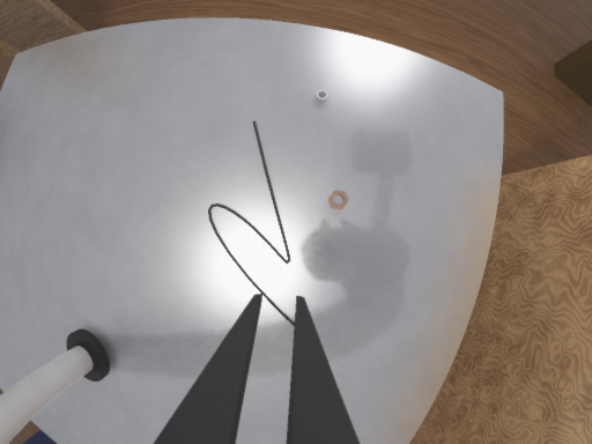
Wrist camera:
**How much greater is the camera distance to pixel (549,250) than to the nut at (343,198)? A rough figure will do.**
About 4 inches

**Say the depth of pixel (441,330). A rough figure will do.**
About 11 inches

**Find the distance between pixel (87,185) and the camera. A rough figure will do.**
About 12 inches

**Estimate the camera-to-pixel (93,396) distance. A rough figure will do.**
About 12 inches

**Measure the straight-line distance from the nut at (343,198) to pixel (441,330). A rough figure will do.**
About 8 inches

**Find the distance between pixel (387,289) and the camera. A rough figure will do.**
About 11 inches

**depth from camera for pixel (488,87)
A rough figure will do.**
About 11 inches

